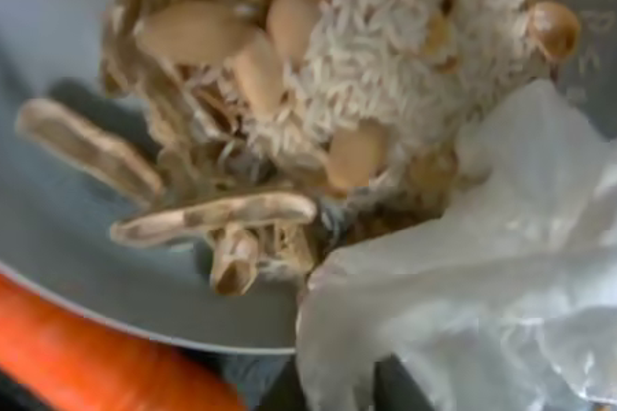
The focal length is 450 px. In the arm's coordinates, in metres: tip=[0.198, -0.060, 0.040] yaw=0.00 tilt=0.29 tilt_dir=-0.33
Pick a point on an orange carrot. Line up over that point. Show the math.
Orange carrot: pixel (74, 365)
Spot straight below the gripper: (307, 274)
Offset right in the picture: about -0.067 m
Offset up in the picture: about -0.022 m
Picture right, in the arm's axes = (cos(yaw), sin(yaw)) = (cos(0.00), sin(0.00)) = (1.000, 0.000)
Picture up, in the arm's axes = (-sin(yaw), cos(yaw)) = (0.000, 1.000)
Move = offset right * picture right + offset up * picture up = -0.067 * (1.000, 0.000) + (-0.022) * (0.000, 1.000) = (-0.067, -0.022) m
Goal = tip + move = (0.198, -0.060) + (-0.067, -0.022) = (0.131, -0.082) m
Length of the move = sqrt((-0.067)^2 + (-0.022)^2) = 0.071 m
Lined up already (within 0.02 m)? 0.071 >= 0.02, so no
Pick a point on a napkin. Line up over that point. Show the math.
Napkin: pixel (527, 269)
Spot straight below the gripper: (307, 274)
Offset right in the picture: about 0.040 m
Offset up in the picture: about 0.020 m
Picture right, in the arm's axes = (cos(yaw), sin(yaw)) = (cos(0.00), sin(0.00)) = (1.000, 0.000)
Picture up, in the arm's axes = (-sin(yaw), cos(yaw)) = (0.000, 1.000)
Move = offset right * picture right + offset up * picture up = 0.040 * (1.000, 0.000) + 0.020 * (0.000, 1.000) = (0.040, 0.020) m
Goal = tip + move = (0.198, -0.060) + (0.040, 0.020) = (0.238, -0.040) m
Length of the move = sqrt(0.040^2 + 0.020^2) = 0.045 m
Lined up already (within 0.02 m)? 0.045 >= 0.02, so no
